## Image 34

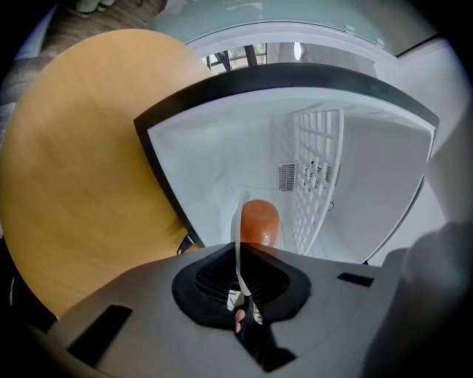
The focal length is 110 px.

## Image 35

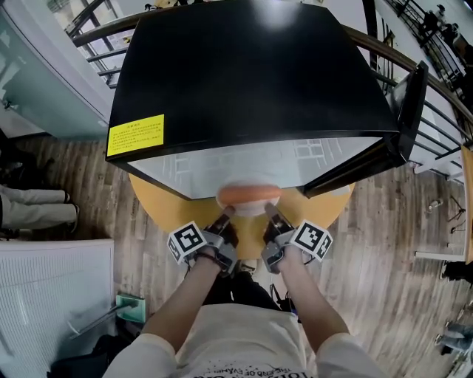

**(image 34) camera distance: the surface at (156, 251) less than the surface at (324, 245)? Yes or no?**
Yes.

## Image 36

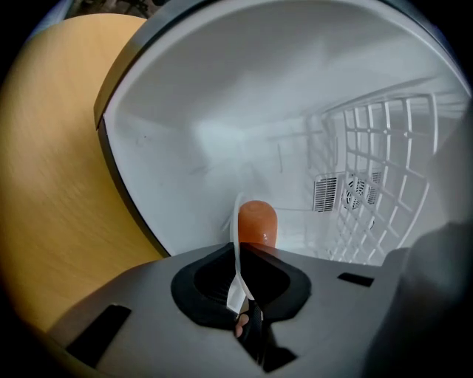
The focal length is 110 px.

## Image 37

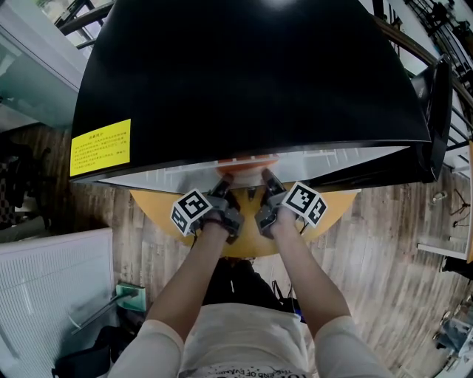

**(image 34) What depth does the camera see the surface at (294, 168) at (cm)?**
Approx. 29.3 centimetres.

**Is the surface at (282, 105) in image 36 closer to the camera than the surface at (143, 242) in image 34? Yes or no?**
No.

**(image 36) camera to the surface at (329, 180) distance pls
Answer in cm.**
Approx. 19.6 centimetres.

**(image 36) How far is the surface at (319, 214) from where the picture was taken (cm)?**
Approx. 23.3 centimetres.

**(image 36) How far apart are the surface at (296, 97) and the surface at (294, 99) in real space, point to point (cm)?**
Approx. 0.5 centimetres.

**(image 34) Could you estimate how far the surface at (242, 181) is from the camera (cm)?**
Approx. 34.2 centimetres.

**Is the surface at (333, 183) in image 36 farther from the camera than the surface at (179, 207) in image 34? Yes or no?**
Yes.

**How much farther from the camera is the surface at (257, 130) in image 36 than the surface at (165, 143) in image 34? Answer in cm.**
8.1 centimetres.

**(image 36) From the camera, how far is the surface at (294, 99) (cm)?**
Approx. 14.5 centimetres.

